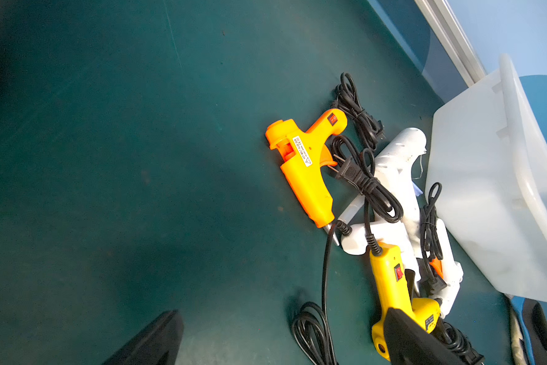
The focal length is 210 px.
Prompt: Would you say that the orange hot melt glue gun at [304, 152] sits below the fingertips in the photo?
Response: No.

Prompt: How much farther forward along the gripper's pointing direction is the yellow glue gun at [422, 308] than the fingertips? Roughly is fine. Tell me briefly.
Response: 9 centimetres or so.

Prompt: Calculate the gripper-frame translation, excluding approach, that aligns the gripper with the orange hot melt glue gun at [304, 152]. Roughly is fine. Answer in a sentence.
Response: Slide 2 centimetres to the right and 3 centimetres up.

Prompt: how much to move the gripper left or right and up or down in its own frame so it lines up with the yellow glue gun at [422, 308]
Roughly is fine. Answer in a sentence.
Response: The alignment correction needed for the yellow glue gun at [422, 308] in the gripper's own frame is 15 centimetres to the right and 13 centimetres down.

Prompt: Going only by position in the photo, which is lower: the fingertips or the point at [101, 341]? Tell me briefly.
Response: The point at [101, 341] is lower in the photo.

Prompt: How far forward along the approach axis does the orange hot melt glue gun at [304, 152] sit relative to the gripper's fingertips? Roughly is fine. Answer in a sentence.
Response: That'd be 12 centimetres.

